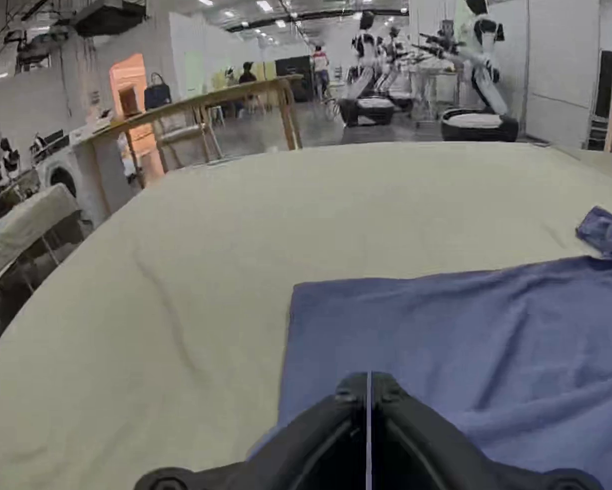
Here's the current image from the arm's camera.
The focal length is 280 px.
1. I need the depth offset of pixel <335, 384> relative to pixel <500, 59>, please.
Around -223 cm.
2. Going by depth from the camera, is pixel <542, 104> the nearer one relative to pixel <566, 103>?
No.
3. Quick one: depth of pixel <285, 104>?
Around 158 cm.
